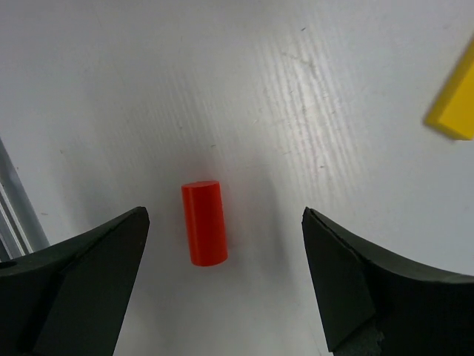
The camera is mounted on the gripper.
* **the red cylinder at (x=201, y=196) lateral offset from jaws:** left: 1.5 cm
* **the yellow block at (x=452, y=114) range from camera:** 17.2 cm
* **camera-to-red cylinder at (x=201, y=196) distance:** 17.7 cm
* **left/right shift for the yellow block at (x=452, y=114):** right: 13.5 cm
